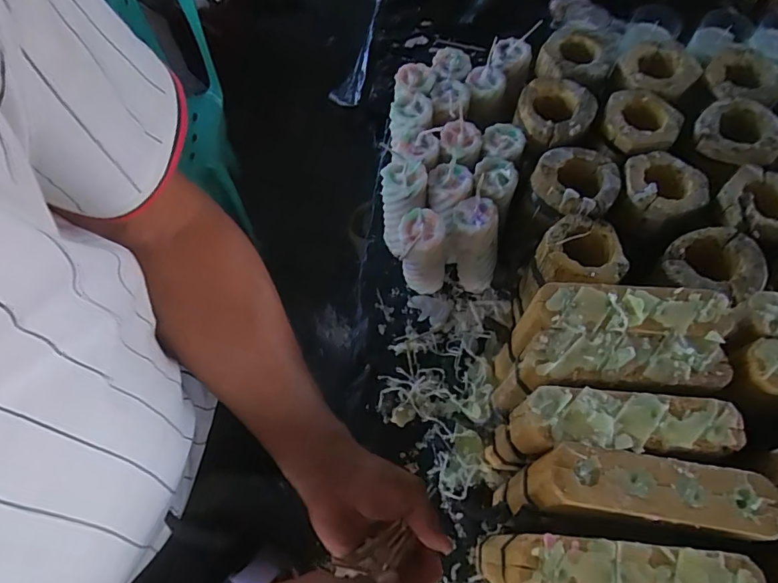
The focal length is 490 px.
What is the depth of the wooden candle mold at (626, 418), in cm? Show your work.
Edges: (508, 421), (744, 424)
Real span ≈ 19.4 cm
Apparent span = √((744 − 508)² + (424 − 421)²) = 236 px
Distance from the camera = focal length × real span ÷ apparent span = 490 × 19.4 ÷ 236 = 40.3 cm
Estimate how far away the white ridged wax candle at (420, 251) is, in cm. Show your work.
Edges: (421, 207), (421, 294)
Real span ≈ 10.7 cm
Apparent span = 294 − 207 = 87 px
Distance from the camera = focal length × real span ÷ apparent span = 490 × 10.7 ÷ 87 = 60.3 cm
